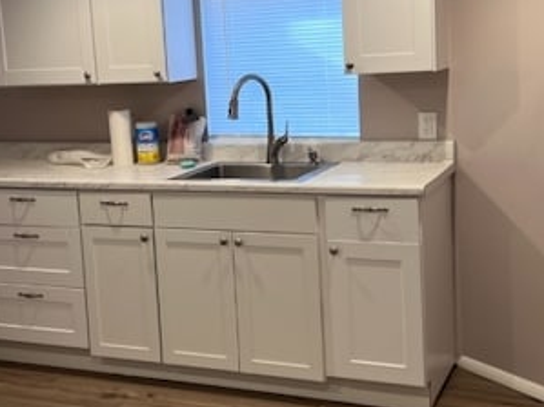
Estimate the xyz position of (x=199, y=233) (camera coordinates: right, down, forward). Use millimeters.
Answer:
(-313, 127, 3633)

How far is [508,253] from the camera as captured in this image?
365cm

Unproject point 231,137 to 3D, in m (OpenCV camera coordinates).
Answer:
(-0.20, -0.33, 4.22)

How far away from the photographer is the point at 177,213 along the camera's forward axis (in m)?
3.66

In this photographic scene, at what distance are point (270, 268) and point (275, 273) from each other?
3 centimetres

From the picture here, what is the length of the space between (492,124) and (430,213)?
0.52m

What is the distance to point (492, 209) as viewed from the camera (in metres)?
3.68

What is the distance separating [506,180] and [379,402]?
1059mm

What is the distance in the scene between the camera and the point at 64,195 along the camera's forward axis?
387cm

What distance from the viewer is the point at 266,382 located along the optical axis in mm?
3719

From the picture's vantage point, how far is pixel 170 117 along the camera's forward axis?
4331 millimetres

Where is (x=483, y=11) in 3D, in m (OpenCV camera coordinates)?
(0.88, -0.80, 3.55)

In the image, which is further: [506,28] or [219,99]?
[219,99]

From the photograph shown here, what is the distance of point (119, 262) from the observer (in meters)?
3.84

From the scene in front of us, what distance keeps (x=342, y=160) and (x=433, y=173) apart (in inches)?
23.1

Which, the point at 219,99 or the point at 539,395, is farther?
the point at 219,99

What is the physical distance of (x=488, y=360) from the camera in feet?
12.5

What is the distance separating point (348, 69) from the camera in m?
3.64

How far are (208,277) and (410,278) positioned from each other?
2.86 feet

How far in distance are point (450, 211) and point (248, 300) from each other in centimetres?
97
